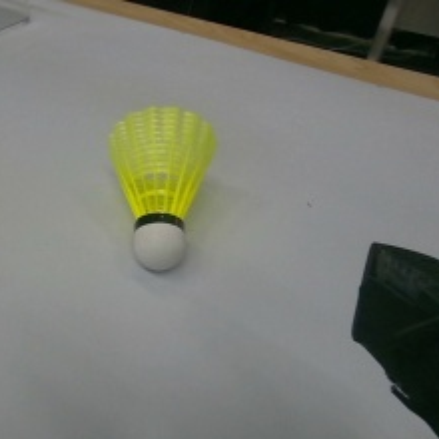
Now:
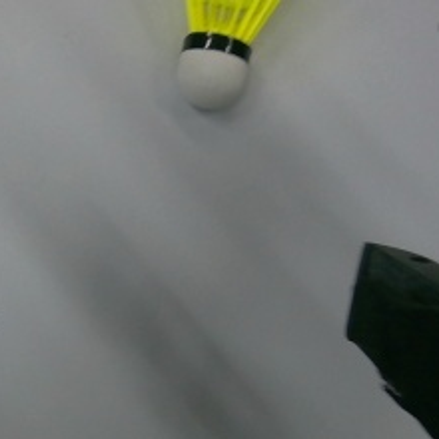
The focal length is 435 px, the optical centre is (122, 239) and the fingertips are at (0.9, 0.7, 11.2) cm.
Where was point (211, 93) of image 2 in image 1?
[161, 254]
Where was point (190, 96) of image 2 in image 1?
[145, 260]
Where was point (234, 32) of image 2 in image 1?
[168, 210]
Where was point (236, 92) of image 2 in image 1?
[180, 253]
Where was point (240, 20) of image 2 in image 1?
[170, 203]
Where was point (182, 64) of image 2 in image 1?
[136, 239]
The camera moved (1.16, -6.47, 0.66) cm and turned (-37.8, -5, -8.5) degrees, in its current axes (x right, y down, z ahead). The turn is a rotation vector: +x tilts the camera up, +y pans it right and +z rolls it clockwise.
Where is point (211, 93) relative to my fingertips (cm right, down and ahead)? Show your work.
Same point in image 1: (161, 254)
Lens distortion: small
Corrected for the turn = (161, 254) rotated by (37.8, 5, 8.5) degrees = (237, -65)
Parallax in y = -65 - 93 = -158 px
Pixels from centre = -65 - 239 = -304 px
Depth = (focal length * move down - pixels from centre * move ahead) / parallax = (435 * (-6.47) - (-304) * 0.66) / (-158) = (-2814.45 - (-200.64)) / (-158) = -2613.81 / (-158) = 16.5 cm
Right of the camera = (x - centre x) * depth / focal length = (211 - 122) * 16.5 / 435 = 3.4 cm
Down from the camera = (y - centre y) * depth / focal length = (93 - 239) * 16.5 / 435 = -5.5 cm
Offset = (right, down, depth) - fingertips = (3.4, -5.5, 16.5) - (0.9, 0.7, 11.2) = (2.5, -6.2, 5.3) cm
If I closed now, would that point be between the fingertips? no
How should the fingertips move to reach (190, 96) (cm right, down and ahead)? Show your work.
Same point in image 1: (145, 260)
Lens distortion: small
Corrected for the turn = (145, 260) rotated by (37.8, 5, 8.5) degrees = (215, -58)
Parallax in y = -58 - 96 = -154 px
Pixels from centre = -58 - 239 = -297 px
Depth = (focal length * move down - pixels from centre * move ahead) / parallax = (435 * (-6.47) - (-297) * 0.66) / (-154) = (-2814.45 - (-196.02)) / (-154) = -2618.43 / (-154) = 17.0 cm
Right of the camera = (x - centre x) * depth / focal length = (190 - 122) * 17.0 / 435 = 2.7 cm
Down from the camera = (y - centre y) * depth / focal length = (96 - 239) * 17.0 / 435 = -5.6 cm
Offset = (right, down, depth) - fingertips = (2.7, -5.6, 17.0) - (0.9, 0.7, 11.2) = (1.8, -6.3, 5.8) cm
If I closed now, would that point be between the fingertips? no
